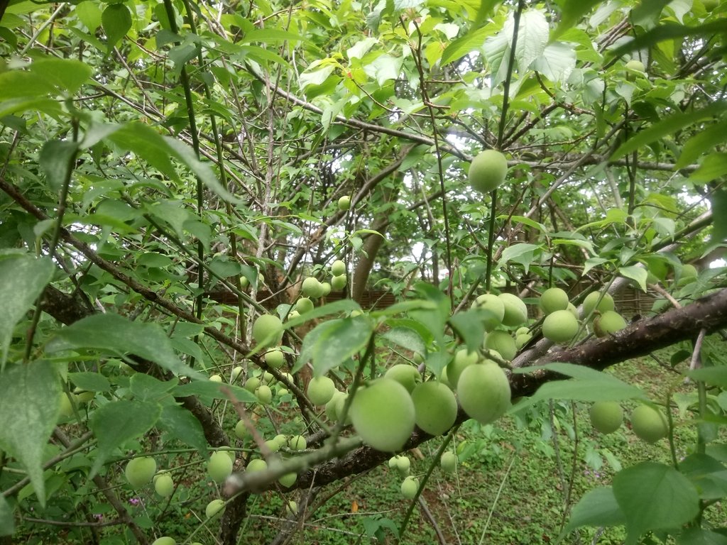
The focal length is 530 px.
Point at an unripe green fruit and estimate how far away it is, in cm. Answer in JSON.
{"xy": [383, 415], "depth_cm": 24.0}
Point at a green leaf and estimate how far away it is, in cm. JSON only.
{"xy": [121, 340], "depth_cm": 23.3}
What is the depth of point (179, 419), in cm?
31.1
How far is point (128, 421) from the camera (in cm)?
27.2
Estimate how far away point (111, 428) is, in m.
0.268
